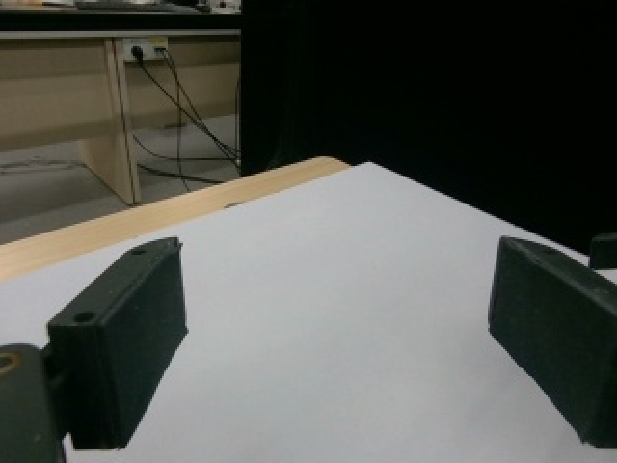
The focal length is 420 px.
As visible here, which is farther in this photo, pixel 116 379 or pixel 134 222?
pixel 134 222

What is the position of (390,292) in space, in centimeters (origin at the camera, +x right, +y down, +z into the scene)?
(8.0, 6.0, 41.3)

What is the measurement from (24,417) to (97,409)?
0.018 m

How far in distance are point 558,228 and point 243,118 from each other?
1151mm

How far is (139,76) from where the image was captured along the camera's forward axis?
1.573 metres

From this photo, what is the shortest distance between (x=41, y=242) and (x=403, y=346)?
15.56 inches

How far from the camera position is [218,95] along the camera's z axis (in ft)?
6.022

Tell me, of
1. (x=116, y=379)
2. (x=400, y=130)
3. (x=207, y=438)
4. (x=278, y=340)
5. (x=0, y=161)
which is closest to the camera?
(x=116, y=379)

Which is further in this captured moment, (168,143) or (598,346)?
(168,143)

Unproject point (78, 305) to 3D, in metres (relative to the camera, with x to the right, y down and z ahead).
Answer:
(-0.038, 0.012, 0.069)

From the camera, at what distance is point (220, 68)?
1781mm

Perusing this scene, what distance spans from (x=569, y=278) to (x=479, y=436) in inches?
10.20

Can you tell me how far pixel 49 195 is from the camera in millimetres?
1815

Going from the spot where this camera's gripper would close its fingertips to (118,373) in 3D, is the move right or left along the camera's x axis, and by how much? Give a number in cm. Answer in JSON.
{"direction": "left", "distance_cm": 4.0}

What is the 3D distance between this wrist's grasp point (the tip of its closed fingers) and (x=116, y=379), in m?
0.063

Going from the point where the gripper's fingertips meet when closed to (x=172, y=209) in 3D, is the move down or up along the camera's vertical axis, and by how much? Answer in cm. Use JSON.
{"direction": "up", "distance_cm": 3.7}

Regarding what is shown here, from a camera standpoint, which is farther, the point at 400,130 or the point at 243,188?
the point at 400,130

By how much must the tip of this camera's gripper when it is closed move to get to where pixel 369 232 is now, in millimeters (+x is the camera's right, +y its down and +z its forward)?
(64, -6, 392)

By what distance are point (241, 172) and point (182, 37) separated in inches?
22.22

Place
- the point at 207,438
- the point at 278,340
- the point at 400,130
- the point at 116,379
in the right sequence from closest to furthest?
the point at 116,379, the point at 207,438, the point at 278,340, the point at 400,130

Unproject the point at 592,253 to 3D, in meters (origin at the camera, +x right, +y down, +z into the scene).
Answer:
(0.182, 0.014, 0.268)

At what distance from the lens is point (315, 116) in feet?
4.702

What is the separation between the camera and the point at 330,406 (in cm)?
29.8

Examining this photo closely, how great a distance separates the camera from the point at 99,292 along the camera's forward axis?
7.3 centimetres

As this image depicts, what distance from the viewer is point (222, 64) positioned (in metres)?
1.776

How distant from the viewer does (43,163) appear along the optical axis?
208.4 cm

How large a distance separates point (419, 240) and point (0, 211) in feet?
5.977
